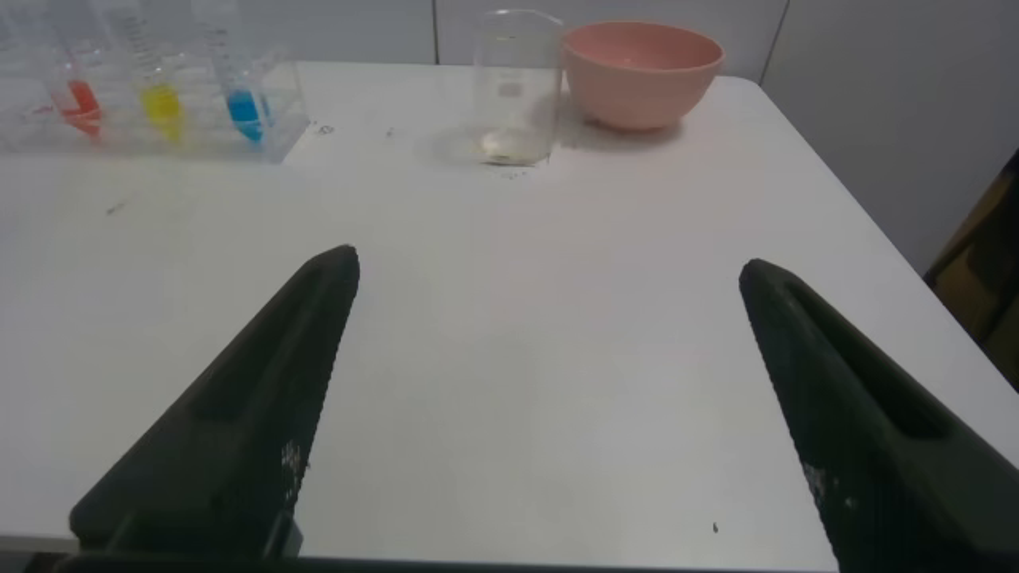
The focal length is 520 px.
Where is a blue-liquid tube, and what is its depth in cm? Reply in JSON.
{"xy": [234, 69], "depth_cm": 40.6}
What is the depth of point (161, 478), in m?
0.063
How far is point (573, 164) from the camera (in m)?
0.451
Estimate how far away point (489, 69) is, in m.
0.449
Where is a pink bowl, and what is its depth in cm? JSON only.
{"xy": [656, 80], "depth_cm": 42.6}
